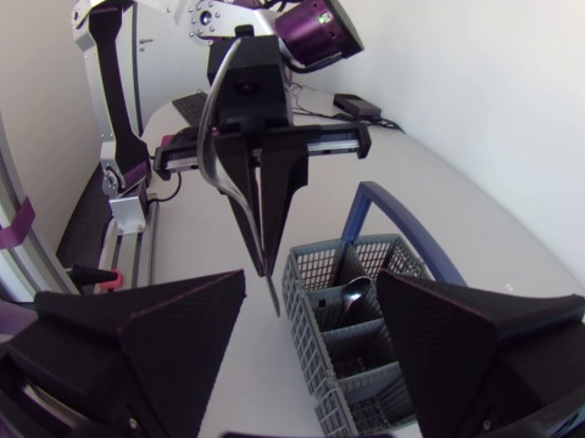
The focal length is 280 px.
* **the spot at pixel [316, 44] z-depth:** 184 mm
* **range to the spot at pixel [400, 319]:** 87 mm
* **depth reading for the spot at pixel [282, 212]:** 168 mm
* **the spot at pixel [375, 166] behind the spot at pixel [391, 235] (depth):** 416 mm
